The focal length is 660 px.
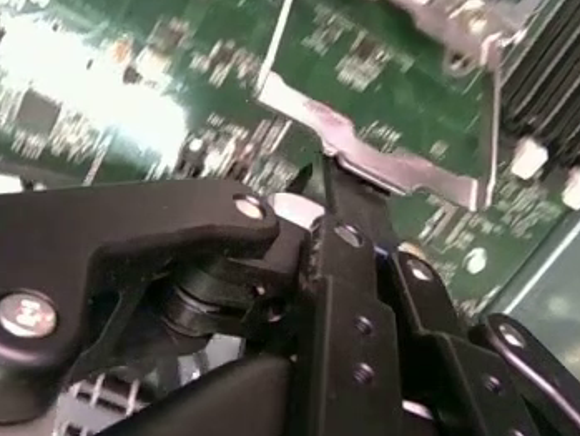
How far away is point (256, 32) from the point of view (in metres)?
0.187

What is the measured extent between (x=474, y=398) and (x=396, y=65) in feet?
0.414

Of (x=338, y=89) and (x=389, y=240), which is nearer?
(x=389, y=240)

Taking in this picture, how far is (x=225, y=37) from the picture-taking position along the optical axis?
18.8cm

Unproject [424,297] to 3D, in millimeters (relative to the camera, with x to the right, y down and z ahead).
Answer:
(24, 14, 119)

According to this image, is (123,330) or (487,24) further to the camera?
(487,24)

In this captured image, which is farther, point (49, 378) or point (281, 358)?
point (281, 358)

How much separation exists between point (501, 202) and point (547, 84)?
4.1 centimetres

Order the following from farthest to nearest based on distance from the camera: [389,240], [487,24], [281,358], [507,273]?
1. [507,273]
2. [487,24]
3. [389,240]
4. [281,358]

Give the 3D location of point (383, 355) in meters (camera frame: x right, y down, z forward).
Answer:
(0.013, 0.019, 0.089)

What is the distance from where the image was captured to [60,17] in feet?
0.600

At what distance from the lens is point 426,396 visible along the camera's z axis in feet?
0.321

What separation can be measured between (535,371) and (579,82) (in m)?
0.119

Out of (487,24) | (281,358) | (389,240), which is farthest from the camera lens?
(487,24)

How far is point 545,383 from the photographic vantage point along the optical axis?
107mm

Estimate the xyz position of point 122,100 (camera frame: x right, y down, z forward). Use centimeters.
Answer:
(-4.9, -3.4, 19.4)

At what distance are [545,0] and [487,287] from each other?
3.80 inches

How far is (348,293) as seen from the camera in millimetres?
99

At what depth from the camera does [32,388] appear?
66mm

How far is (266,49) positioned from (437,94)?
5.3 centimetres

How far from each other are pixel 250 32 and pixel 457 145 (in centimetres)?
7.3

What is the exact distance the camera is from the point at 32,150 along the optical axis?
20.0 cm

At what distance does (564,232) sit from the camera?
0.217 meters
